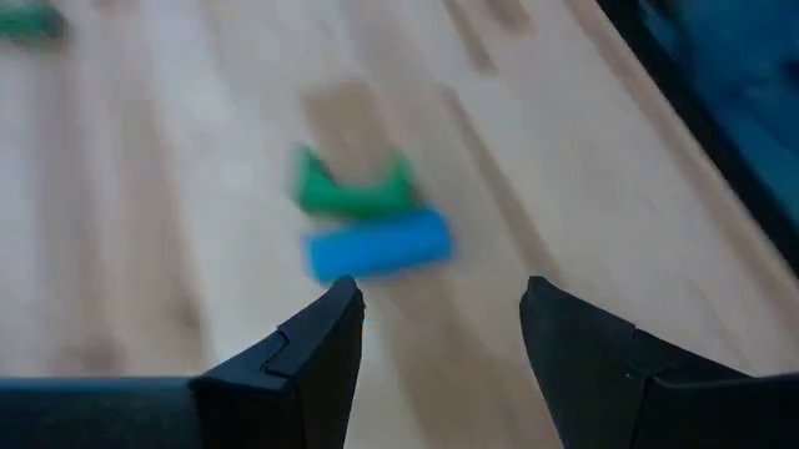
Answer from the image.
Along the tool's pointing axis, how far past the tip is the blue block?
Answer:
Approx. 10.5 centimetres.
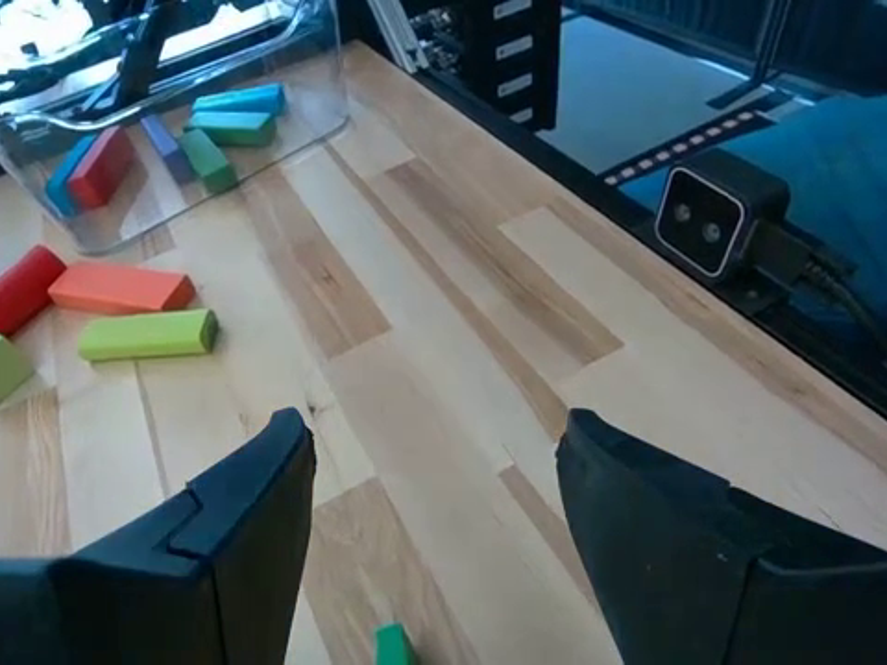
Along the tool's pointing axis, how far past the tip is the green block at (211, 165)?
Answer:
Approx. 34.0 centimetres.
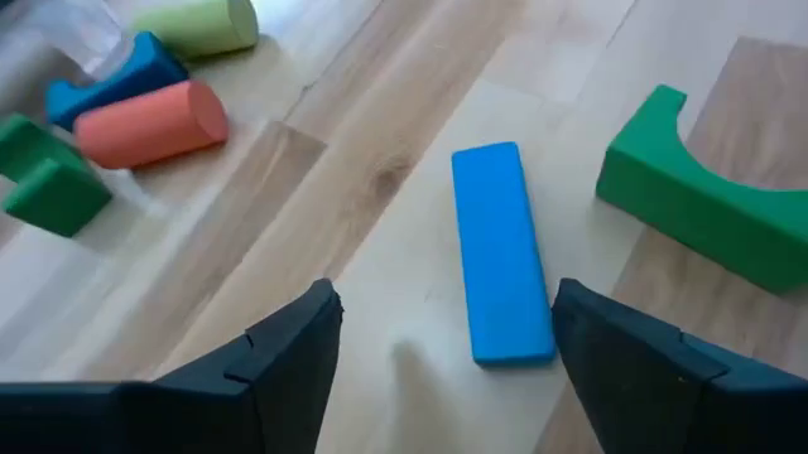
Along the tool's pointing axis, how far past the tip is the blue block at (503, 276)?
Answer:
Approx. 2.3 centimetres.
